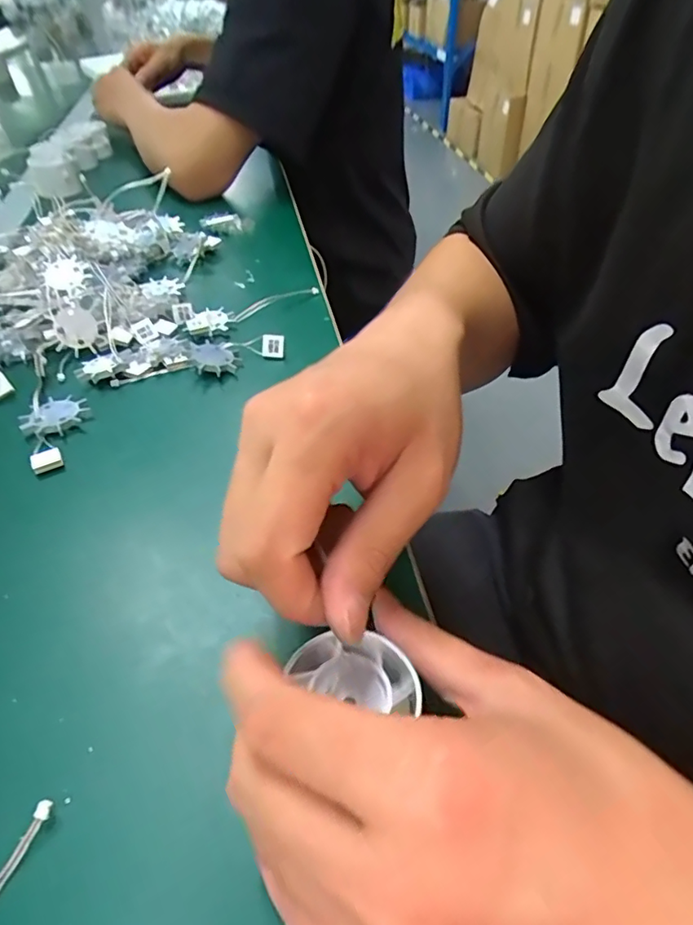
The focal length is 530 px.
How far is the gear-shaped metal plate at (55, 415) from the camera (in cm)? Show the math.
Endpoints: (22, 432), (86, 401)
Real size ≈ 4.5 cm
Size in the image = √((86 - 22)² + (432 - 401)²) = 71 px
Distance from the camera = focal length · real size / size in the image = 530 · 4.5 / 71 = 33.6 cm
